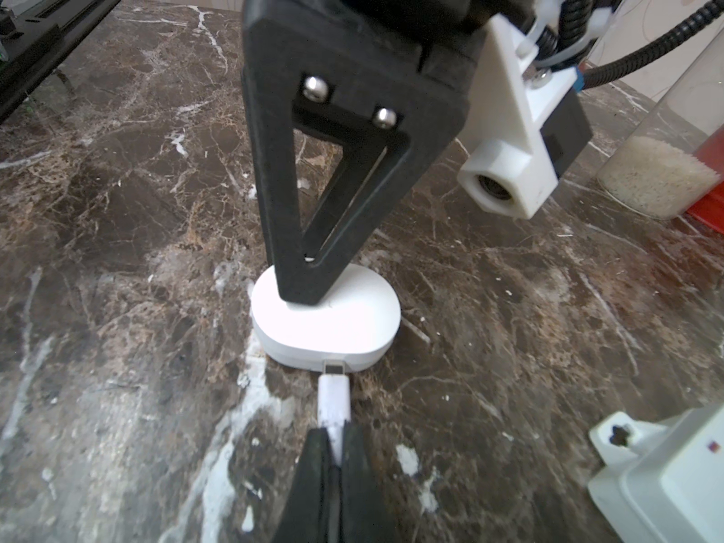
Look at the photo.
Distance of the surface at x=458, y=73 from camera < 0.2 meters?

yes

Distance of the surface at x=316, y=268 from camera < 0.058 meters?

no

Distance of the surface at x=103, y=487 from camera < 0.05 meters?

no

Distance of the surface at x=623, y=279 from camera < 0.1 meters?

no

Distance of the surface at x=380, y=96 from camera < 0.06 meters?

no

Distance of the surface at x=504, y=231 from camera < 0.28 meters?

yes

